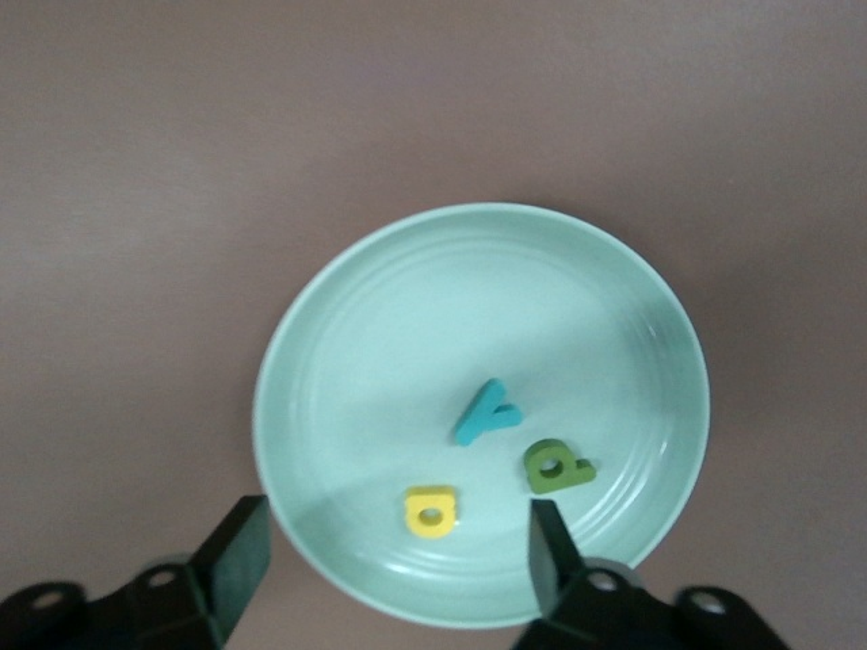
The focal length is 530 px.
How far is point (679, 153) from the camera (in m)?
0.231
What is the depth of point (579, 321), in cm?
23.8
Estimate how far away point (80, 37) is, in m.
0.210
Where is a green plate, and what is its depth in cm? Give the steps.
Position in the image: (458, 297)
Endpoints: (277, 515), (682, 307)
Size in the image = √((682 − 277)² + (515 − 307)²) = 455 px
Real size ≈ 19.6 cm
Distance = focal length × real size / size in the image = 530 × 19.6 / 455 = 22.8 cm
